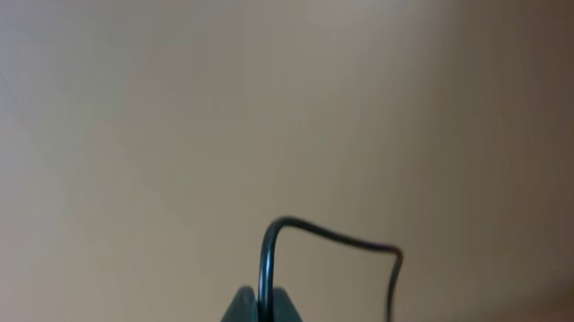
What's the range from the camera to pixel (319,52)? Roughly is fine. Spell it out.

forty-four centimetres

What's the range from the camera to pixel (339,256)? Roughly is fine. Spell it out.

fifty-four centimetres

What's the range from the camera to pixel (234,28)? Roughly is fine. Spell it out.

forty-two centimetres

What's the range from the camera to pixel (528,162)? Roughly is fine. Spell it out.

fifty centimetres

